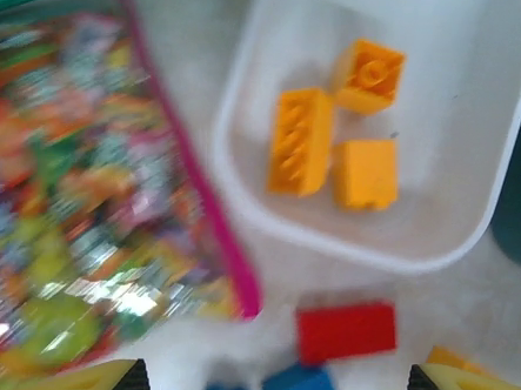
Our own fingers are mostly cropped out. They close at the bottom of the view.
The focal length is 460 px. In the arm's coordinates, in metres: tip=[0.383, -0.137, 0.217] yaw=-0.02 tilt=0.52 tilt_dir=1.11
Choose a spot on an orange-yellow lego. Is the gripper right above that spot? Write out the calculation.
Orange-yellow lego: pixel (365, 166)
Spot straight below the gripper: (204, 279)
Error right in the image ≈ 0.096 m
Error up in the image ≈ 0.068 m
Image right, in the arm's axes = (cos(yaw), sin(yaw)) = (cos(-0.02), sin(-0.02)) = (1.000, -0.020)
Image up, in the arm's axes = (-sin(yaw), cos(yaw)) = (0.020, 1.000)
Move = error right × image right + error up × image up = 0.096 × (1.000, -0.020) + 0.068 × (0.020, 1.000) = (0.097, 0.066) m
Target = tip + move = (0.383, -0.137) + (0.097, 0.066) = (0.480, -0.071) m
Distance to move = √(0.097² + 0.066²) = 0.117 m
Lined up (within 0.02 m)? 0.117 ≥ 0.02, so no
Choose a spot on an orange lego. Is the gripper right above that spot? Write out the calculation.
Orange lego: pixel (369, 68)
Spot straight below the gripper: (204, 279)
Error right in the image ≈ 0.095 m
Error up in the image ≈ 0.125 m
Image right, in the arm's axes = (cos(yaw), sin(yaw)) = (cos(-0.02), sin(-0.02)) = (1.000, -0.020)
Image up, in the arm's axes = (-sin(yaw), cos(yaw)) = (0.020, 1.000)
Move = error right × image right + error up × image up = 0.095 × (1.000, -0.020) + 0.125 × (0.020, 1.000) = (0.098, 0.123) m
Target = tip + move = (0.383, -0.137) + (0.098, 0.123) = (0.481, -0.014) m
Distance to move = √(0.098² + 0.123²) = 0.157 m
Lined up (within 0.02 m)? 0.157 ≥ 0.02, so no
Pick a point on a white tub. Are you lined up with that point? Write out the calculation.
White tub: pixel (461, 0)
Spot straight below the gripper: (204, 279)
Error right in the image ≈ 0.180 m
Error up in the image ≈ 0.192 m
Image right, in the arm's axes = (cos(yaw), sin(yaw)) = (cos(-0.02), sin(-0.02)) = (1.000, -0.020)
Image up, in the arm's axes = (-sin(yaw), cos(yaw)) = (0.020, 1.000)
Move = error right × image right + error up × image up = 0.180 × (1.000, -0.020) + 0.192 × (0.020, 1.000) = (0.184, 0.188) m
Target = tip + move = (0.383, -0.137) + (0.184, 0.188) = (0.567, 0.051) m
Distance to move = √(0.184² + 0.188²) = 0.263 m
Lined up (within 0.02 m)? 0.263 ≥ 0.02, so no
